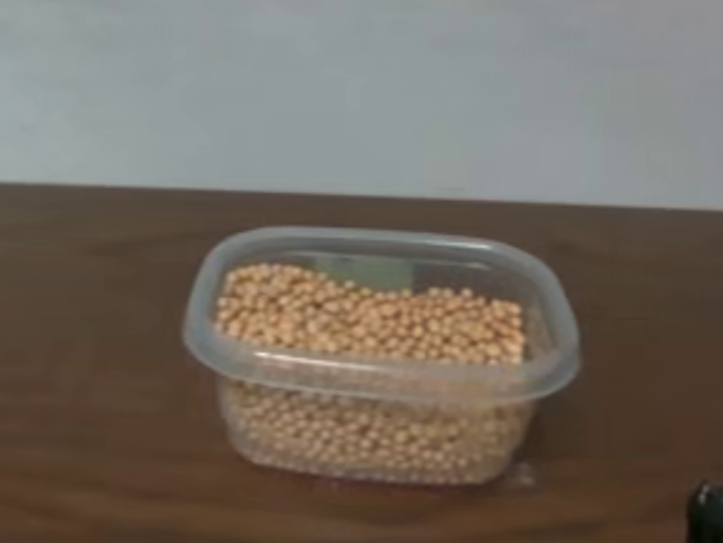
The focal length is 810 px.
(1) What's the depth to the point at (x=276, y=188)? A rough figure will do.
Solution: 63 centimetres.
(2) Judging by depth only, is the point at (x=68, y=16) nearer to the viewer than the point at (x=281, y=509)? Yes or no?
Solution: No.
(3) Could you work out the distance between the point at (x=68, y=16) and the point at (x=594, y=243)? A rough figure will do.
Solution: 40 centimetres.
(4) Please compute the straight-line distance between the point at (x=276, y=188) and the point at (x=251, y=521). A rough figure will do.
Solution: 34 centimetres.
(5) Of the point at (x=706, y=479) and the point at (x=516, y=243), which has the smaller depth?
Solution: The point at (x=706, y=479).
